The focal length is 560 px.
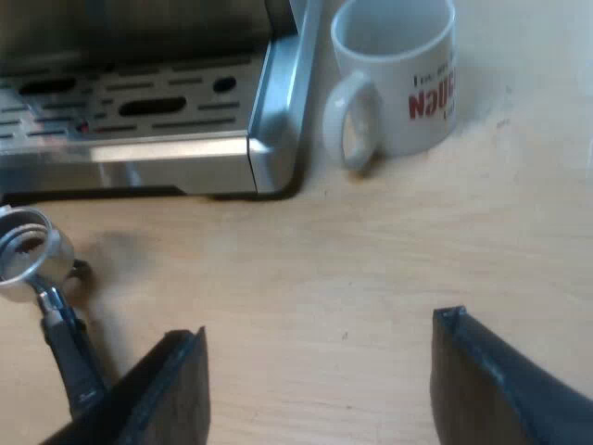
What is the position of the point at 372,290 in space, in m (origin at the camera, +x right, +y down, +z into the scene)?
(0.044, 0.038, 0.369)

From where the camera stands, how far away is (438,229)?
15.14 inches

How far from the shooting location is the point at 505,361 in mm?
94

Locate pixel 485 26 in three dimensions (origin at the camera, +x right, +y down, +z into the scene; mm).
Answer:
(156, -178, 493)

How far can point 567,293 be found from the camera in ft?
1.11

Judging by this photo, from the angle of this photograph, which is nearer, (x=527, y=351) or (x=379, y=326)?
(x=527, y=351)

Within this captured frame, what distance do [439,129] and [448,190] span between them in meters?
0.05

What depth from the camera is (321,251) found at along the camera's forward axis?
1.296 feet

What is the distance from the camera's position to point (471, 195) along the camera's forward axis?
0.40 meters

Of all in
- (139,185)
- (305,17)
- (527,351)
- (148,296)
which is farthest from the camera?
(305,17)

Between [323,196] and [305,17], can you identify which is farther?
[305,17]

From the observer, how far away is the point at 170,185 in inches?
16.85

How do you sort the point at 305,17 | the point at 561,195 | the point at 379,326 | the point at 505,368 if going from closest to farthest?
the point at 505,368 < the point at 379,326 < the point at 561,195 < the point at 305,17

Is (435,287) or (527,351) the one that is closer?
(527,351)

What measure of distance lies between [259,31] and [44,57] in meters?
0.20

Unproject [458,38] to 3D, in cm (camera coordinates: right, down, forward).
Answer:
(13.2, -16.8, 49.2)

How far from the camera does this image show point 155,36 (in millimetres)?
478

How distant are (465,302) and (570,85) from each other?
203mm

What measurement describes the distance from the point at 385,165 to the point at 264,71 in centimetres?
11.7

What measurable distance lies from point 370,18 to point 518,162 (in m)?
0.15

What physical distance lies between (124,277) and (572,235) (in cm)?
30.9

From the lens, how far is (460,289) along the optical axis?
35.6 cm

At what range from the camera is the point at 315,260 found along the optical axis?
0.39 m
